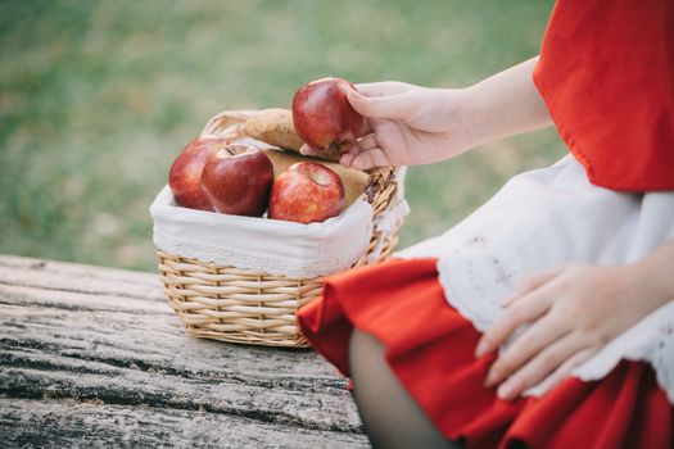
Side to side, the width of the wicker basket is about 22.7 cm.
Side to side, the width of the red apple at pixel [326, 116] is about 7.5 cm.
The range from the camera to the wicker basket is 94.1 cm.
The photo places the red apple at pixel [326, 116] at a depth of 98.6 cm.
